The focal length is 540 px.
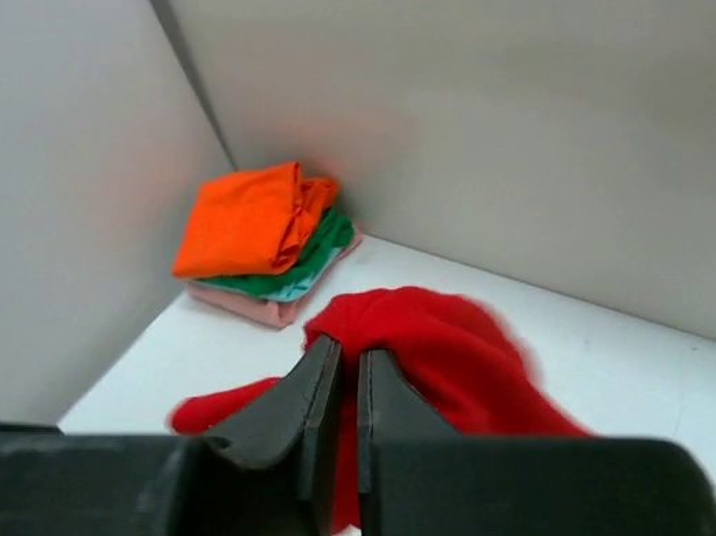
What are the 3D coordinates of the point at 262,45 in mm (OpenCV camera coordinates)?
(-128, -300, 741)

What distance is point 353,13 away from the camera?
62.1 centimetres

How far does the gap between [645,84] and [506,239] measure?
29.5cm

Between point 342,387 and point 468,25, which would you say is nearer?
point 342,387

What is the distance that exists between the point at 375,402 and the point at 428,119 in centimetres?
62.4

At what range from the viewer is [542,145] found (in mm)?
611

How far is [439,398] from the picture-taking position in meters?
0.129

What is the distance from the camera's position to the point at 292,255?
2.687ft

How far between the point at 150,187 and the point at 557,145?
62.6 centimetres

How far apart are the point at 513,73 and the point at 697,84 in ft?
0.566

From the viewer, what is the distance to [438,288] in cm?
85.6

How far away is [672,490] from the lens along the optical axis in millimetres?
32

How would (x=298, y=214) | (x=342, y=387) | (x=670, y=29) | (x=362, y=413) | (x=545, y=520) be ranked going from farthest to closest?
(x=298, y=214), (x=670, y=29), (x=342, y=387), (x=362, y=413), (x=545, y=520)

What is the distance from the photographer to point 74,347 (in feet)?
2.809

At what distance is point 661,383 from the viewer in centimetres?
66.7

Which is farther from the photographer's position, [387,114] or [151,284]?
[151,284]

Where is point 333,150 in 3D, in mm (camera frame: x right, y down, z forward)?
(-35, -177, 821)

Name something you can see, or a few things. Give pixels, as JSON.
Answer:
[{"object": "red cloth", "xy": [484, 351]}]
